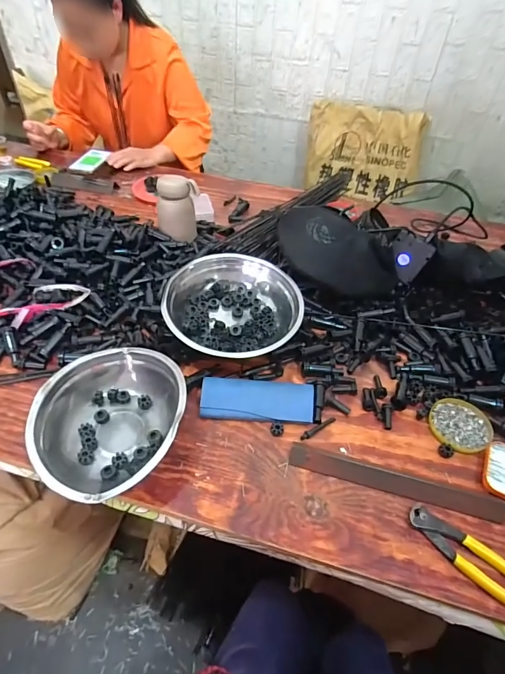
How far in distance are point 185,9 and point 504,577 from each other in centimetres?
204.2

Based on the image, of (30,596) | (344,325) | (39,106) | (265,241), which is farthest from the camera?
(39,106)

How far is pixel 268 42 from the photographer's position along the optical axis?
157.0 cm

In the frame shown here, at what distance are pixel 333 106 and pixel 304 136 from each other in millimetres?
244

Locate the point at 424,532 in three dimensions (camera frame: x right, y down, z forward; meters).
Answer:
(0.204, 0.231, 0.458)

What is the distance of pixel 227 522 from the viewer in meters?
0.457

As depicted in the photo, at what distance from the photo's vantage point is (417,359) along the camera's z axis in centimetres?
64.3

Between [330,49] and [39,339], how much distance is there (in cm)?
160.5

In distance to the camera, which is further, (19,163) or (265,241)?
(19,163)

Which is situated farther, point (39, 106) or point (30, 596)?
point (39, 106)

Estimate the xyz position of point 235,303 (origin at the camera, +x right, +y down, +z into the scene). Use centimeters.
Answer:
(-3.0, -5.9, 68.0)

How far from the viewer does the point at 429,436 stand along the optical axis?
21.79 inches

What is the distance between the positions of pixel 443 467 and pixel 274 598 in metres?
0.338

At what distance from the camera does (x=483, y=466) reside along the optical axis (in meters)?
0.517

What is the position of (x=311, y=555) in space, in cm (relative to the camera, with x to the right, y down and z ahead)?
(6.7, 24.9, 44.1)

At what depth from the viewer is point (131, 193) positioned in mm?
1028

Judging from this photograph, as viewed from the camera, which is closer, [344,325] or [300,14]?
[344,325]

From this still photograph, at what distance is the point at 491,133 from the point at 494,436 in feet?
5.095

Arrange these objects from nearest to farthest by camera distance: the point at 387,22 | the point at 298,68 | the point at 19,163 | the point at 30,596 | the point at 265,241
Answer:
the point at 265,241
the point at 30,596
the point at 19,163
the point at 387,22
the point at 298,68

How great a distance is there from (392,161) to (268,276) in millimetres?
1201

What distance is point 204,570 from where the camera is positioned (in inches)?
40.63

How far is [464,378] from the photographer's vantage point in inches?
24.01

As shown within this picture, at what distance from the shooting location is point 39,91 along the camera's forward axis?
6.276 ft
